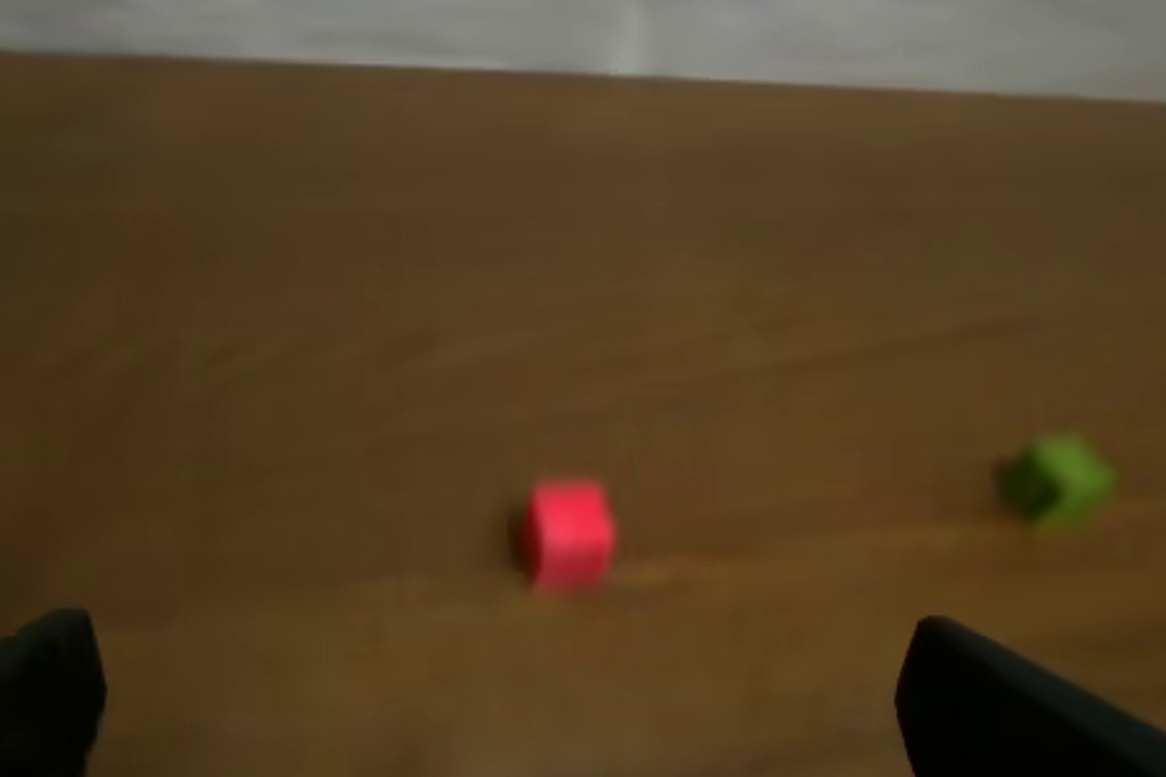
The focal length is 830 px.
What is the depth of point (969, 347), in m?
0.446
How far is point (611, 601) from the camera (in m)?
0.308
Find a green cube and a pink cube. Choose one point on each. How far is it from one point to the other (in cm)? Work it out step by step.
Green cube: pixel (1062, 480), depth ≈ 35.2 cm
Pink cube: pixel (567, 534), depth ≈ 29.5 cm
Difference across the image ≈ 21.8 cm
Depth difference = 35.2 - 29.5 = 5.7 cm
Distance = √(difference across the image² + depth difference²) = √(21.8² + 5.7²) = 22.5 cm
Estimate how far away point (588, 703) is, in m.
0.280
